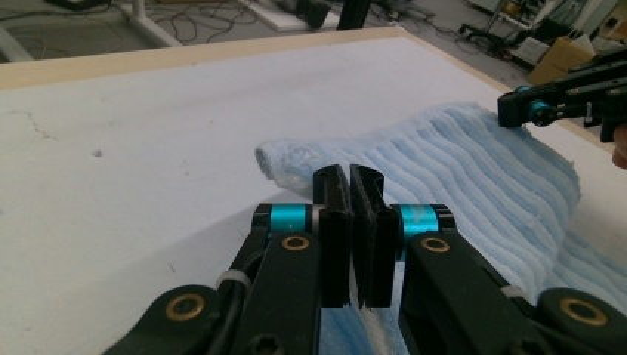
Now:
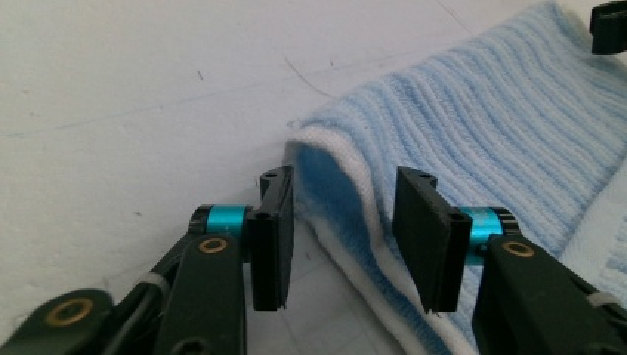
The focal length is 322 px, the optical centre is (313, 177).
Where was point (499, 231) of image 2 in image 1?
on the gripper
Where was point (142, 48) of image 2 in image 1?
[120, 252]
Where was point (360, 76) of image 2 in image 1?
hidden
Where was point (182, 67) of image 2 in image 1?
[156, 262]
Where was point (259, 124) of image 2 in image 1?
hidden
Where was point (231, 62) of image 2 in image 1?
[195, 246]
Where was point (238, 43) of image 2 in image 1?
[198, 225]
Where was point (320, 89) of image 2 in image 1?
hidden
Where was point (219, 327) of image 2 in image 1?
on the gripper
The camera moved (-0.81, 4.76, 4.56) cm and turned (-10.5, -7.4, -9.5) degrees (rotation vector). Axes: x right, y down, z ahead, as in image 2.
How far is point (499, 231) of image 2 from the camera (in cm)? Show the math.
Same point in image 1: it moves with the camera, so can't triangulate
Depth ≈ 7.6 cm
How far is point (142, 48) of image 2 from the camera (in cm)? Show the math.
Same point in image 1: (120, 252)
Lens distortion: small
Corrected for the turn = (120, 252) rotated by (10.5, 7.4, 9.5) degrees = (171, 162)
Parallax in y = 162 − 48 = 114 px
Pixels from centre = 162 − 177 = -15 px
Depth = (focal length × move down − pixels from centre × move ahead) ÷ parallax = (322 × 4.76 − (-15) × 4.56) ÷ 114 = (1532.72 − (-68.4)) ÷ 114 = 1601.12 ÷ 114 = 14.0 cm
